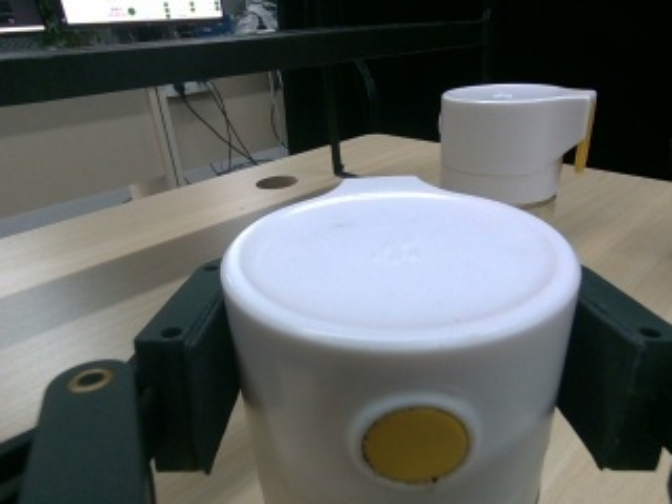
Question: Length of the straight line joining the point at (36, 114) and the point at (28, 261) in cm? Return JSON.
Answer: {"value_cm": 100}

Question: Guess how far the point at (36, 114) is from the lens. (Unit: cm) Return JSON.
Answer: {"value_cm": 110}

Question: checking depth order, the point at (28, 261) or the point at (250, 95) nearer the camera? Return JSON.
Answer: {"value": "point at (28, 261)"}

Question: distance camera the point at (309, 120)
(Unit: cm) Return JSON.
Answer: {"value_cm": 131}

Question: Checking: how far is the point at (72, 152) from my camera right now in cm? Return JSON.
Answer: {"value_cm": 117}

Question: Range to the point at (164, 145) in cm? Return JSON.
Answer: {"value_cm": 130}

